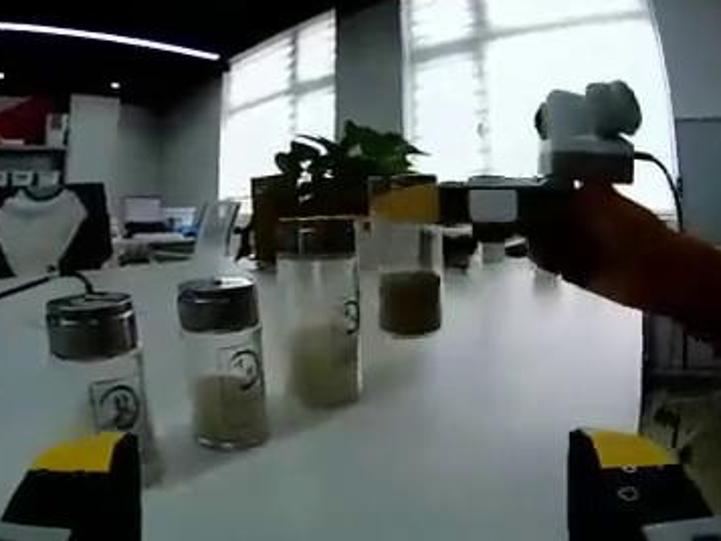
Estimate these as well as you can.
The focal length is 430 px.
**Question:** Tell me which of pixel (x=503, y=305) and pixel (x=73, y=356) sits nearer to the lens.
**Answer:** Pixel (x=73, y=356)

**Question:** How far into the scene is pixel (x=374, y=493), counting from the camera?
**Answer:** 17.6 cm

**Question:** which one closer to camera, pixel (x=207, y=53) or pixel (x=532, y=83)?
**Answer:** Pixel (x=532, y=83)

**Question:** How far from the camera would you say pixel (x=580, y=404) is?
**Answer:** 25.1 cm

**Question:** So how far is pixel (x=580, y=404) from pixel (x=374, y=493)?
**Answer:** 16.1 cm

**Question:** please estimate depth for pixel (x=79, y=124)
**Answer:** 402.0 cm

**Question:** How far are pixel (x=503, y=305) and pixel (x=207, y=53) from each other?
**Answer:** 411.6 cm

